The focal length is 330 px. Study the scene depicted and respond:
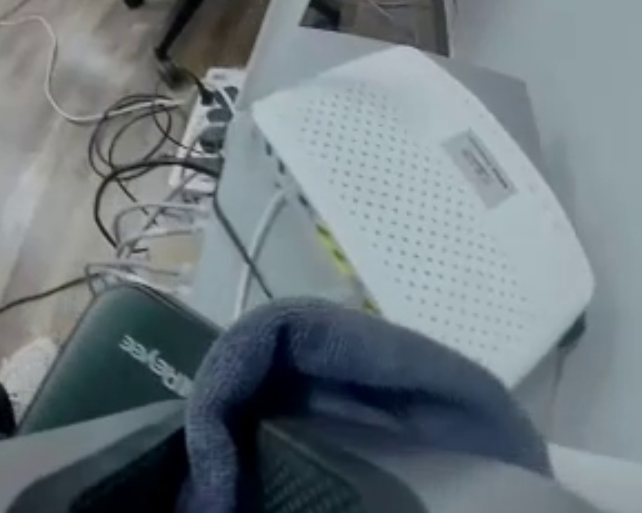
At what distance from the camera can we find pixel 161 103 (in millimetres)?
643

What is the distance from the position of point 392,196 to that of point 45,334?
667 mm

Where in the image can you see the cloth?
(321,349)

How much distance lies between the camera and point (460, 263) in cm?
15.2

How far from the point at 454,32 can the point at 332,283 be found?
0.68 metres

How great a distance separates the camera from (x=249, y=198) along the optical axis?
0.18 m

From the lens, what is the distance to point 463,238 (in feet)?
0.51

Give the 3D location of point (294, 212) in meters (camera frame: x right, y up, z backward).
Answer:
(-0.014, 0.024, -0.178)

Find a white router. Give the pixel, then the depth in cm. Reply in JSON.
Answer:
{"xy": [420, 203], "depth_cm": 15.6}

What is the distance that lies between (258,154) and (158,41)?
62.9cm

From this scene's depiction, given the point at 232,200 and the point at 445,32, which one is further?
the point at 445,32

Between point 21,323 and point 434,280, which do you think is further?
point 21,323

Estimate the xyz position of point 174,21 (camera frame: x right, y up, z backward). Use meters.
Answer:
(-0.289, 0.514, -0.578)

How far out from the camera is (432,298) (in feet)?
0.48

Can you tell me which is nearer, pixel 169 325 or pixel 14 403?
pixel 169 325

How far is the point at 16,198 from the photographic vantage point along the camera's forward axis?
556 mm

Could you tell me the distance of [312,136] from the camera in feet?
0.52

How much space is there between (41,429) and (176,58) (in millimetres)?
838

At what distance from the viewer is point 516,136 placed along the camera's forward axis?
0.732 feet
